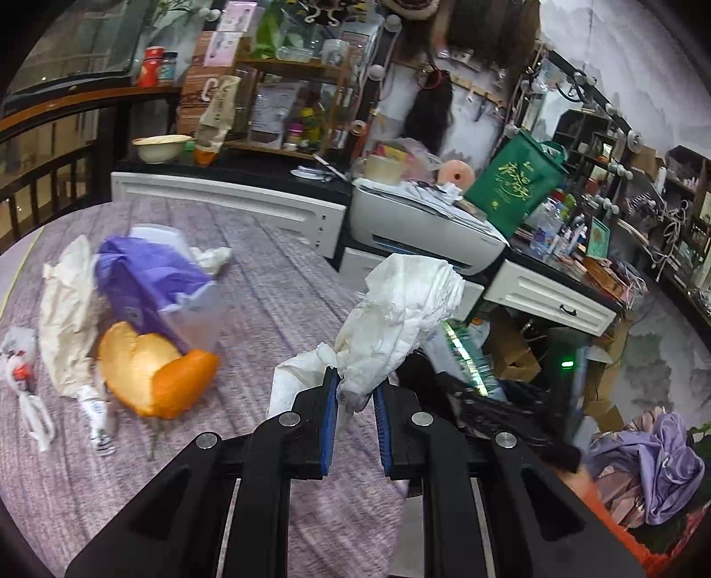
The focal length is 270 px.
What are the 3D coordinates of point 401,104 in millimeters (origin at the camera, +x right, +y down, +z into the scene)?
(161, -699, 793)

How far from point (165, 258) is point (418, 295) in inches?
7.34

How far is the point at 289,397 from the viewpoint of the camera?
11.6 cm

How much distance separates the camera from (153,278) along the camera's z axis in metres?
0.155

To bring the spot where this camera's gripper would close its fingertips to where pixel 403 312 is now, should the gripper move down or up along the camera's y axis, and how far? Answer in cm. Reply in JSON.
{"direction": "up", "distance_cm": 3.0}

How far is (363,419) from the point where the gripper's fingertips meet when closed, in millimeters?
118

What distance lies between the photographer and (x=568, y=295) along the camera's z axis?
767 mm

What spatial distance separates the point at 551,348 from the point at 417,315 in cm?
14.5

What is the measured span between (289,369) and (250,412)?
117 mm

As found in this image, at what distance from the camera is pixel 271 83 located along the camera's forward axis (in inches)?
25.10

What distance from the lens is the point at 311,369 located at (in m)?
0.117

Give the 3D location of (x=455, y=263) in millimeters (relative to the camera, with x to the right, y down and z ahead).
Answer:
(271, -96, 710)

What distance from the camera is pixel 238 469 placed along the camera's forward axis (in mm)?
64

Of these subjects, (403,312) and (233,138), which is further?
(233,138)

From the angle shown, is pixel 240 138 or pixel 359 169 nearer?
pixel 359 169

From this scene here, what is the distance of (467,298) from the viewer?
30.95 inches

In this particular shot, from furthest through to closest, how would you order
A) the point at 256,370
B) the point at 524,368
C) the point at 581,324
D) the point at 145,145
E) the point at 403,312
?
1. the point at 524,368
2. the point at 581,324
3. the point at 145,145
4. the point at 256,370
5. the point at 403,312

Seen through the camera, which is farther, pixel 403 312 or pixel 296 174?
pixel 296 174

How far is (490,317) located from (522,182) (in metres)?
0.744

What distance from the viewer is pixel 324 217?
645 mm

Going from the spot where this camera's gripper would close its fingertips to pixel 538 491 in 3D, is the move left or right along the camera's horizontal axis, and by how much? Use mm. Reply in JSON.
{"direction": "right", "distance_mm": 47}

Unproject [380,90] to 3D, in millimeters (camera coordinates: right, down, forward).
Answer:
(81, -705, 725)

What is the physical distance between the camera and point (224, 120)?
1.772 ft

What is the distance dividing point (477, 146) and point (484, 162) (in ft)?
0.242

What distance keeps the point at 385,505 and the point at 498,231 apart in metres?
0.739

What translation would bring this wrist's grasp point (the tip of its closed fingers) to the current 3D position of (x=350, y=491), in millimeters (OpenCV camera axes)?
(-4, 110, 37)

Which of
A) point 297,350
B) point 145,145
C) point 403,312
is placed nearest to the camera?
point 403,312
